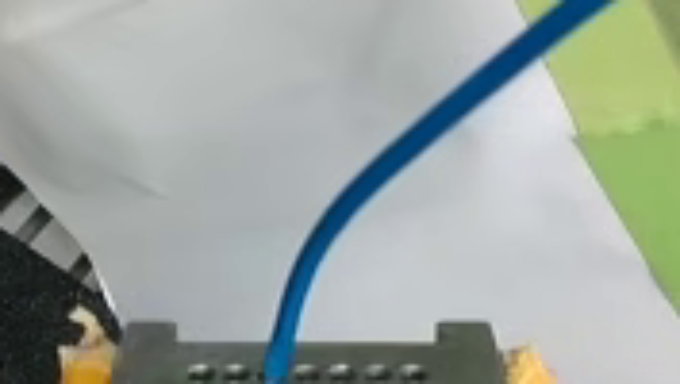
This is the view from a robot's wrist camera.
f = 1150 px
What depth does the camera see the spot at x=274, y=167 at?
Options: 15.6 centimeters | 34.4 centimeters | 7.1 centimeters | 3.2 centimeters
34.4 centimeters
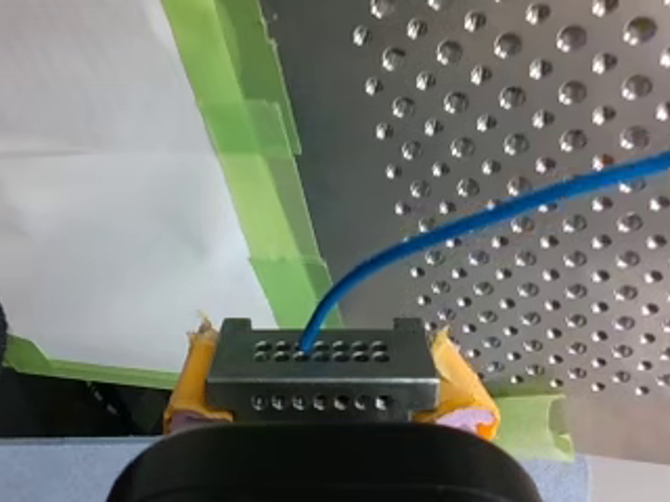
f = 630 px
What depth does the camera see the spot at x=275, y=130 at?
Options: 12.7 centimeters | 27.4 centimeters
27.4 centimeters
